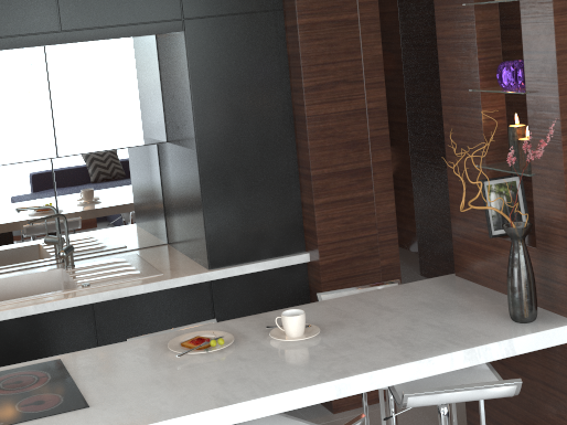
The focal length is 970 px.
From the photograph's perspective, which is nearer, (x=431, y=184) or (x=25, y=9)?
(x=25, y=9)

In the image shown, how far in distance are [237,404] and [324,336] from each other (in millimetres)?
621

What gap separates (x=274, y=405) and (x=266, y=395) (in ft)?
0.13

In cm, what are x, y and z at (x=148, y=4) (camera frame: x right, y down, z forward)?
(-60, -92, 424)

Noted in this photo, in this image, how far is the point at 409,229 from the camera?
24.9ft

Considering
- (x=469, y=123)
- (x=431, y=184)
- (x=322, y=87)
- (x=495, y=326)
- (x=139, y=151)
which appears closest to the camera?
(x=495, y=326)

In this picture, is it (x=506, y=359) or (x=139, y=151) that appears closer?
(x=506, y=359)

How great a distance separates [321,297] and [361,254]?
0.64 metres

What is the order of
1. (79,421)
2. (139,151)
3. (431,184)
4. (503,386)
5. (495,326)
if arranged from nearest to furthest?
(79,421)
(503,386)
(495,326)
(139,151)
(431,184)

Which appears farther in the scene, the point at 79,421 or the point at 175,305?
the point at 175,305

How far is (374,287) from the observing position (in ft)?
13.7

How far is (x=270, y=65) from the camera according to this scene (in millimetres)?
4514

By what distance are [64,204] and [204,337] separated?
1.65 metres

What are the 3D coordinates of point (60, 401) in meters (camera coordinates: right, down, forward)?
(-0.70, 0.59, 3.10)

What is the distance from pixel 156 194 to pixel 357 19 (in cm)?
142

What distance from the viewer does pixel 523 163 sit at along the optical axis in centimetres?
358

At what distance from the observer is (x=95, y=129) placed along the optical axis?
15.5 ft

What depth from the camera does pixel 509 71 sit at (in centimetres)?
356

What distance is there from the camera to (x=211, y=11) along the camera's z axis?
14.3 feet

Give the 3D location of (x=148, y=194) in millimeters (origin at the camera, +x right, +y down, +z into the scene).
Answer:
(-706, -92, 5071)

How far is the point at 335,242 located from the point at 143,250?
1.07 m

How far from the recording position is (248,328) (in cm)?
366

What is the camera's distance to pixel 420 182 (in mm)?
6733
